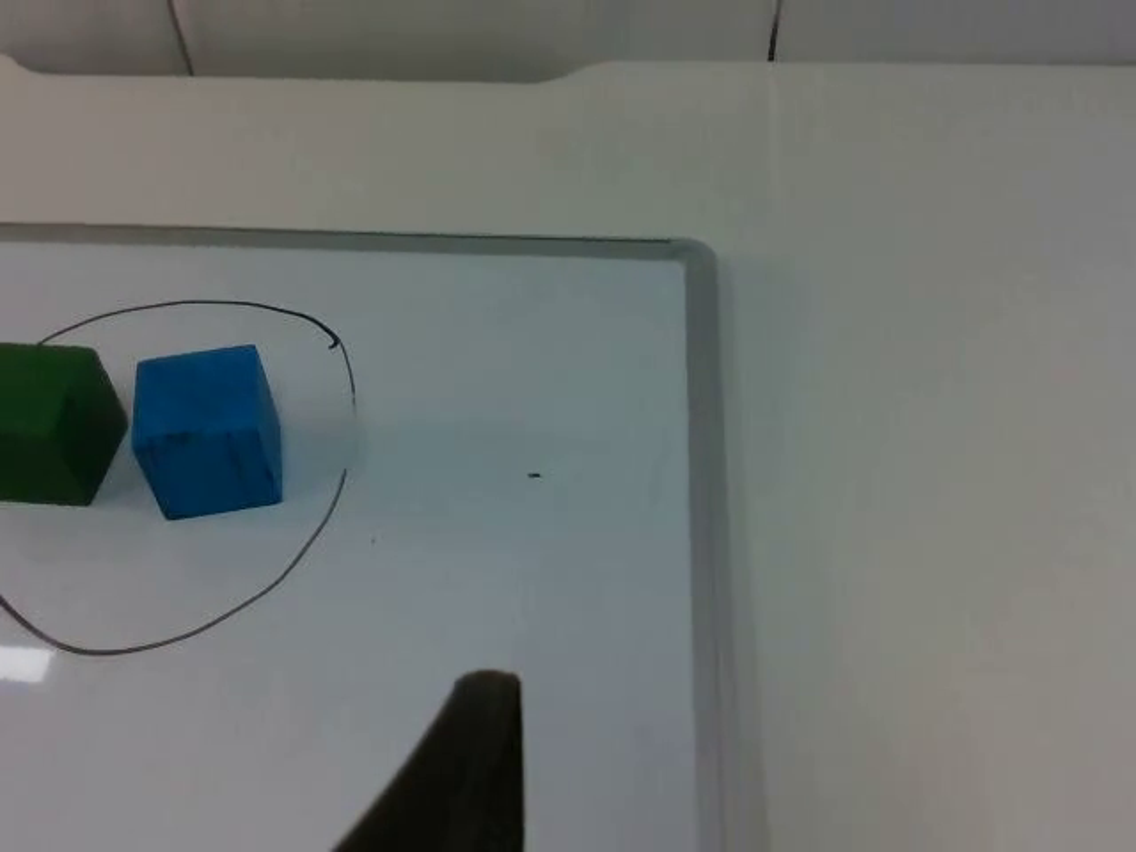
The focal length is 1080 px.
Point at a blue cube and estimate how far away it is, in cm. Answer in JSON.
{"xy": [206, 425], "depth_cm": 43.0}
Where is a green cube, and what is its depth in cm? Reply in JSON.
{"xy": [61, 409], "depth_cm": 44.3}
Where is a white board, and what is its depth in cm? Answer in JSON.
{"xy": [506, 368], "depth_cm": 52.6}
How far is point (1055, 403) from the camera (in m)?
0.510
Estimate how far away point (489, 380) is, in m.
0.520
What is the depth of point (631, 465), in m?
0.484
